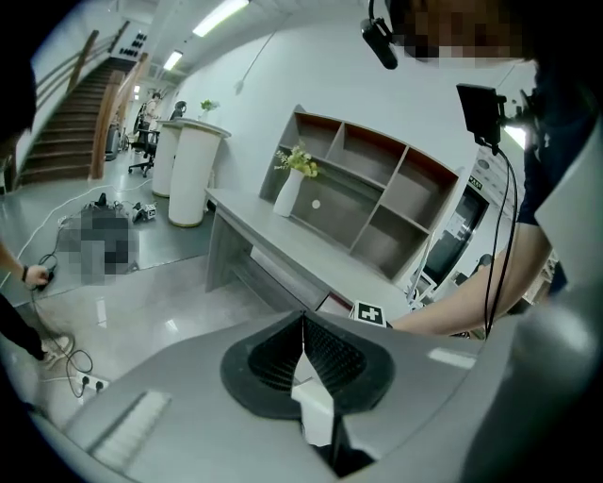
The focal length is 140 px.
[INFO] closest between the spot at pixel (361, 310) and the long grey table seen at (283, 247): the spot at pixel (361, 310)
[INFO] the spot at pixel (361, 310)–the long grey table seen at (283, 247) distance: 27.1 centimetres
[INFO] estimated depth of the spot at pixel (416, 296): 143.4 centimetres
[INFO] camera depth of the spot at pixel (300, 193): 83.1 centimetres
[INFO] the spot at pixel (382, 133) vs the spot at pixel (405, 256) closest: the spot at pixel (382, 133)
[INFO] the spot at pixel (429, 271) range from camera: 254.2 centimetres
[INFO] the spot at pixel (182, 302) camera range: 72.3 centimetres
